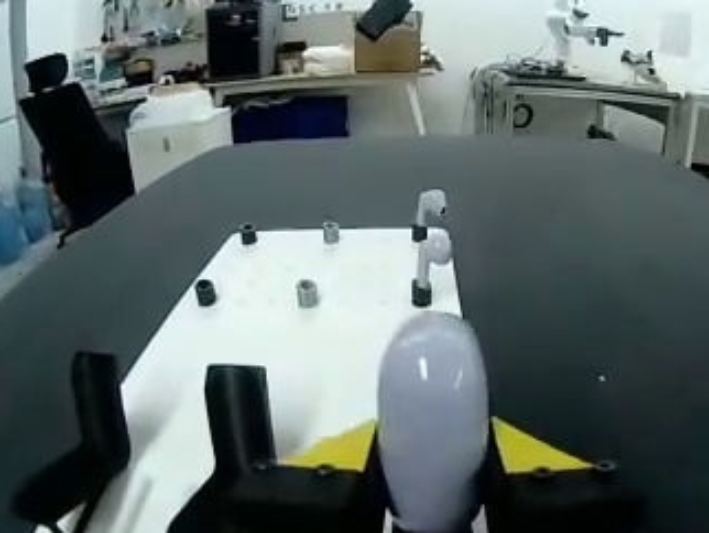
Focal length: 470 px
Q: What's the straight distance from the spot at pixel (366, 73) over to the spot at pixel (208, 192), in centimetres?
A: 203.8 centimetres
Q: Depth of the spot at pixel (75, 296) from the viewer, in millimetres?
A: 291 millimetres
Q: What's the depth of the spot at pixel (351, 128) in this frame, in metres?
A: 3.075 metres
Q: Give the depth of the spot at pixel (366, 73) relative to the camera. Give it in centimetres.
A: 228.4 centimetres
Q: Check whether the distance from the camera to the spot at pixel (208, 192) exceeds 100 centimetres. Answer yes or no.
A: no
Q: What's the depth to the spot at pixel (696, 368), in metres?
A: 0.177 metres
